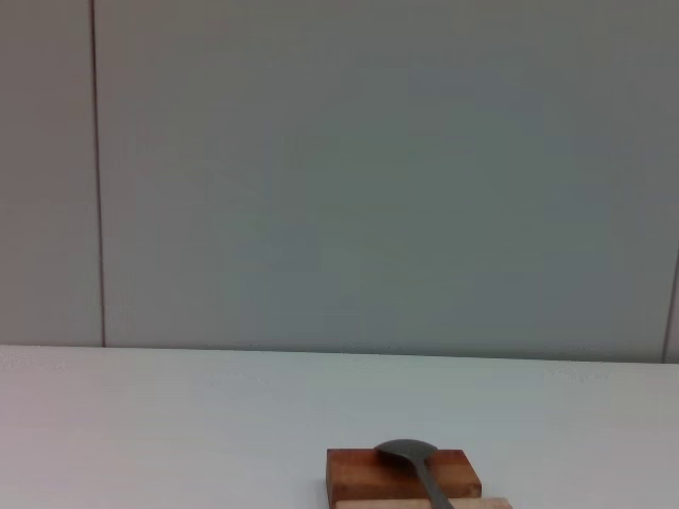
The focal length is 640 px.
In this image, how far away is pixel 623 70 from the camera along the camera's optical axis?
0.43 metres

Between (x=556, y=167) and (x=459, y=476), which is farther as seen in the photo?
(x=556, y=167)

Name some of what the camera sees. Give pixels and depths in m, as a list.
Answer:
- grey spoon bowl (408,455): 0.259 m
- reddish block (402,475): 0.259 m

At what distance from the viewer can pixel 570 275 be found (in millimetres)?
459

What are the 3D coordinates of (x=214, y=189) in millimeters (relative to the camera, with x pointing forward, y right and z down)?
(440, -80, -46)

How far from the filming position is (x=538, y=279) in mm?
459

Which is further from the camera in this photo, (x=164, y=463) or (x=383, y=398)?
(x=383, y=398)

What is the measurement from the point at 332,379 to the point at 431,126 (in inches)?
7.07

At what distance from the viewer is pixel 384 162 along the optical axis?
0.44 m

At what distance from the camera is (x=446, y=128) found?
43.4 cm

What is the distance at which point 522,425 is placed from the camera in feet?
1.17

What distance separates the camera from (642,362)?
47.2 centimetres

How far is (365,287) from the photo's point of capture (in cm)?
45.9

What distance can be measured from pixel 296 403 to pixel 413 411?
2.65 inches

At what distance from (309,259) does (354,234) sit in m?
0.04

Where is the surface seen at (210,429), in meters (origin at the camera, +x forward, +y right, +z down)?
(0.341, -0.064, 0.091)

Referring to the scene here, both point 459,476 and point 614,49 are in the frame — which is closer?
point 459,476

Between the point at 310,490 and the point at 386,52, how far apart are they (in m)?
0.28
